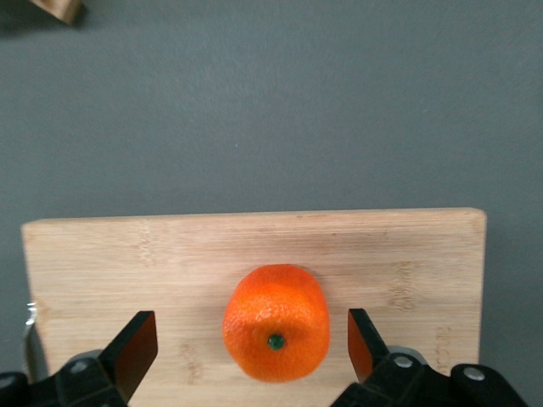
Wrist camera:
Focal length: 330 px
Prompt: Within 1 in, is the end effector aimed at the orange?
Response: yes

Prompt: Would lining up on the wooden cutting board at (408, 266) mean heading right?
Response: yes

Prompt: Homework: given the wrist camera view, must the robot's hand move up or down to point directly at the wooden cutting board?
Response: up

